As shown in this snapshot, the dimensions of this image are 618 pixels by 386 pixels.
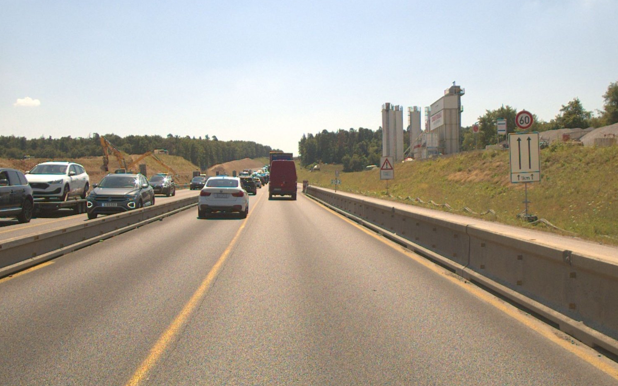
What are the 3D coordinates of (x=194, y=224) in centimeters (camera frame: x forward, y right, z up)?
(2177, -373, -97)

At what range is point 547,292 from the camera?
7.64 meters

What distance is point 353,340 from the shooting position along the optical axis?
637 centimetres

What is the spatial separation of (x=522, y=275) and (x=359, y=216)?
49.5ft

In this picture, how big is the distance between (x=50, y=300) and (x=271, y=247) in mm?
7078

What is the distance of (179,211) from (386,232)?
42.4 feet

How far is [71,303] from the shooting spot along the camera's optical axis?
807 centimetres

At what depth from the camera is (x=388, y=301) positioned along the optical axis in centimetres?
830

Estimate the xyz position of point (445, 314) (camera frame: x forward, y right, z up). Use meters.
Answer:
(7.81, 1.58, -1.35)

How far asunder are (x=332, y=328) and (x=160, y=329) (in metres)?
1.75

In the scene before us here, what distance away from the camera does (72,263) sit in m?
11.6

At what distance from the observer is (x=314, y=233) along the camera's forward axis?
61.2 ft

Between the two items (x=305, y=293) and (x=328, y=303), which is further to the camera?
(x=305, y=293)

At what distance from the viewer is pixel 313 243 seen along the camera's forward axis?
52.3 ft

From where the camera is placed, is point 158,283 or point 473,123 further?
point 473,123

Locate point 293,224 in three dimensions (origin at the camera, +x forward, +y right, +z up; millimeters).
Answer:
(22073, -532, -1002)

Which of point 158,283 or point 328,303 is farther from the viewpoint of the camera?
point 158,283

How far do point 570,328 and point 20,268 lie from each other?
26.5ft

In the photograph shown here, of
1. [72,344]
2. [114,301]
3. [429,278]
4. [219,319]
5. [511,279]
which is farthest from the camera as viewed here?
[429,278]

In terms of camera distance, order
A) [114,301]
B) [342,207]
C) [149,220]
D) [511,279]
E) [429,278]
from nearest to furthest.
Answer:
[114,301]
[511,279]
[429,278]
[149,220]
[342,207]

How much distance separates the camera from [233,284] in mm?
9581

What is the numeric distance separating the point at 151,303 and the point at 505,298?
14.7ft

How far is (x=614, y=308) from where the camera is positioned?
6.12 metres
